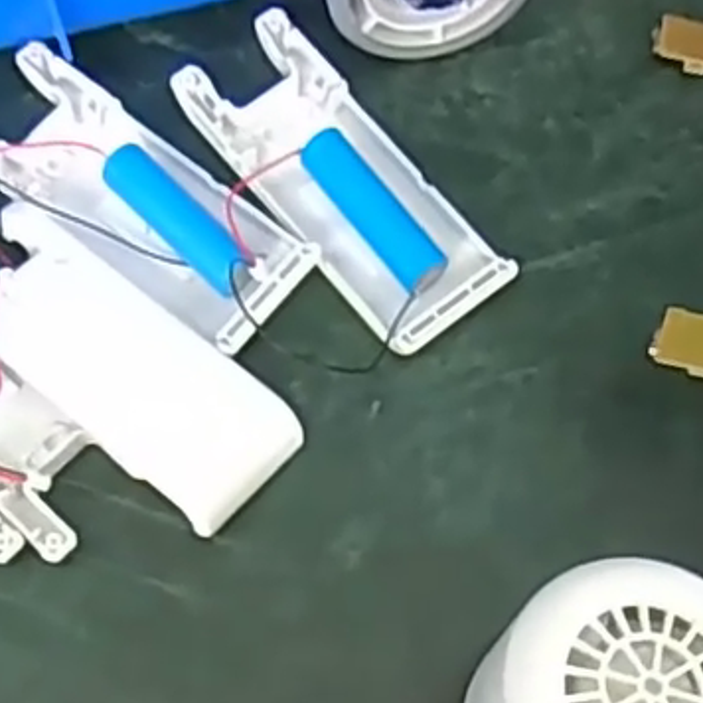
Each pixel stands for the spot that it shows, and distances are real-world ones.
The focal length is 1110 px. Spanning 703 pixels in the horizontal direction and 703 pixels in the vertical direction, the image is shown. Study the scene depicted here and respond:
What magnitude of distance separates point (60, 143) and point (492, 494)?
15.5 centimetres

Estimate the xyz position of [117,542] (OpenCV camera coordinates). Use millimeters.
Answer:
(-61, 50, 285)

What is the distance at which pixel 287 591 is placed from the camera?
0.914 feet

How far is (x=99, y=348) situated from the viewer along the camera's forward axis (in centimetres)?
29.2

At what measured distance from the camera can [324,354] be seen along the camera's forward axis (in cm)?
30.5

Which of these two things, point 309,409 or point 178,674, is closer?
point 178,674

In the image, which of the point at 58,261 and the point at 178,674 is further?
the point at 58,261

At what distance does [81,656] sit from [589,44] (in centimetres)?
22.8

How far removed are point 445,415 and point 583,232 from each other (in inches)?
2.65

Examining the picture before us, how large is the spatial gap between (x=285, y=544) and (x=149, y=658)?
0.148 feet

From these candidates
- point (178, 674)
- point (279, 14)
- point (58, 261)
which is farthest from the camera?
point (279, 14)

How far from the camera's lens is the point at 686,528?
0.28 m

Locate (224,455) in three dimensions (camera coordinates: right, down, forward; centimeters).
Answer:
(-3.3, 2.7, 28.2)

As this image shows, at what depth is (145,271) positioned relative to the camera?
0.30m

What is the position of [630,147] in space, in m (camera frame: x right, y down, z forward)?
(0.081, -0.058, 0.330)

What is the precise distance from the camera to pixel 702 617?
0.22 m

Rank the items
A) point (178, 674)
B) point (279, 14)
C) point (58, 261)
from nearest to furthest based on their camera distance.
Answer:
1. point (178, 674)
2. point (58, 261)
3. point (279, 14)

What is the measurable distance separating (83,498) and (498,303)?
124 millimetres

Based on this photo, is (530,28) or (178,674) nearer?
(178,674)

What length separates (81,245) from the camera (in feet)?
0.99

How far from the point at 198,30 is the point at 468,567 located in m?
0.18

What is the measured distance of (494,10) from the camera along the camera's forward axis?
1.082 feet

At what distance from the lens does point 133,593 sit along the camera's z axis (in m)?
0.28
